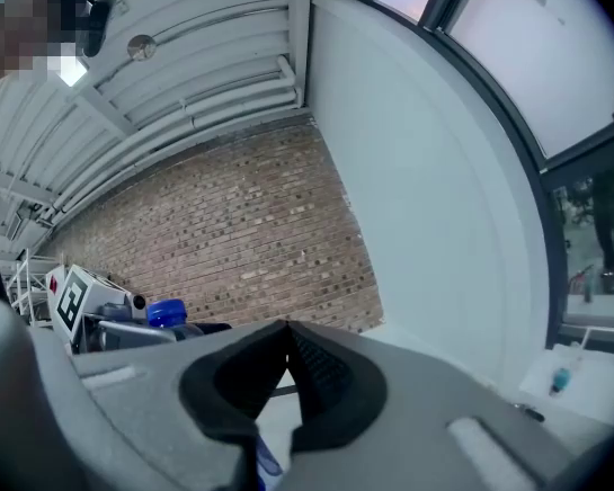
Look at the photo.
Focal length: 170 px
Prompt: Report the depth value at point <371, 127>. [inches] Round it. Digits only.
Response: 33

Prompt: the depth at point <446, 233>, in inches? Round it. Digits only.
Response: 24

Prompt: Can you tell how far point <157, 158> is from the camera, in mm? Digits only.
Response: 1296

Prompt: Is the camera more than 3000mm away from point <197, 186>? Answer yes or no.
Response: no

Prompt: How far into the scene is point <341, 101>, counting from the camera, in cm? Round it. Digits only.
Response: 98

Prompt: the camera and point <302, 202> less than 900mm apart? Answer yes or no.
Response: no

